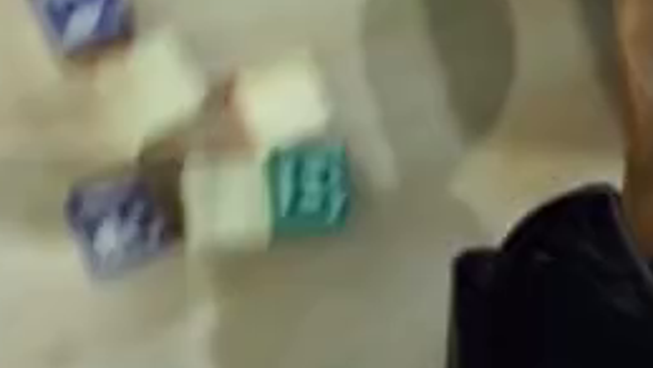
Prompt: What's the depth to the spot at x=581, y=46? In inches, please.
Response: roughly 16.4 inches

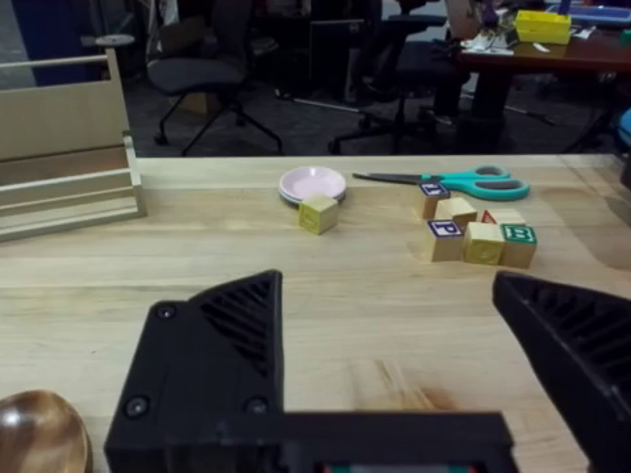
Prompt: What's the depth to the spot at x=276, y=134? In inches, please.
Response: roughly 113.3 inches

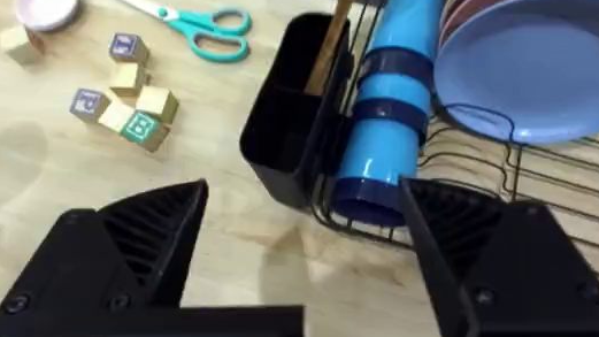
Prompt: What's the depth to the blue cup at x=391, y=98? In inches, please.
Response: roughly 14.8 inches

